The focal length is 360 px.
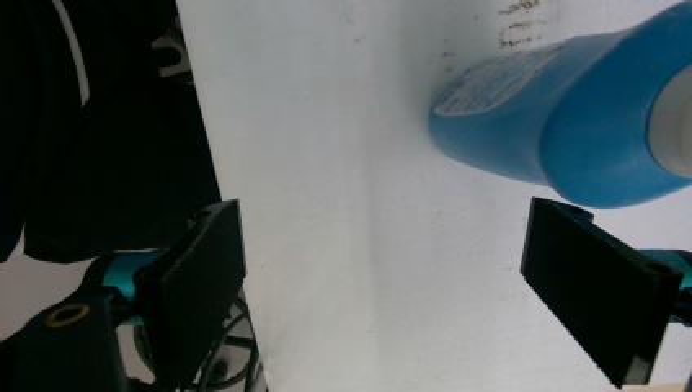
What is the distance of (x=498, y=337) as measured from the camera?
31.0 cm

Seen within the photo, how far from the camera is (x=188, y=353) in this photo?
0.07 metres

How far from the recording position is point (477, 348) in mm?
312

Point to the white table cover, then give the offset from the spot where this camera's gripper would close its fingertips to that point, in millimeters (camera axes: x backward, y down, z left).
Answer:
[343,164], offset (-159, -30, 10)

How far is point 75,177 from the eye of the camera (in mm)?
356

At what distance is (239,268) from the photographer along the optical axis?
10.3 cm

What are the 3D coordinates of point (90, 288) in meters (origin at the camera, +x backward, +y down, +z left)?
(-0.069, 0.018, 0.050)

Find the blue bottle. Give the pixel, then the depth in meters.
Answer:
(573, 123), 0.108 meters

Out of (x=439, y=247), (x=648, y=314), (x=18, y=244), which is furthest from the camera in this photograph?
(x=18, y=244)

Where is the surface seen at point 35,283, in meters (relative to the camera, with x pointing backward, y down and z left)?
(-1.048, 0.261, 0.923)

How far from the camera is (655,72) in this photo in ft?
0.31

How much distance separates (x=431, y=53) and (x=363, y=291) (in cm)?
19.3

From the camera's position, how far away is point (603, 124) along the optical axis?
0.336 ft

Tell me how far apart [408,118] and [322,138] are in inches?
2.61

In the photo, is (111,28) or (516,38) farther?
(111,28)

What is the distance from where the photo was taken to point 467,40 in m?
0.25

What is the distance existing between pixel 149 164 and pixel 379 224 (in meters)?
0.27

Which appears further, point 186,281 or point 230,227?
point 230,227

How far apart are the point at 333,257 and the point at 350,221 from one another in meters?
0.03
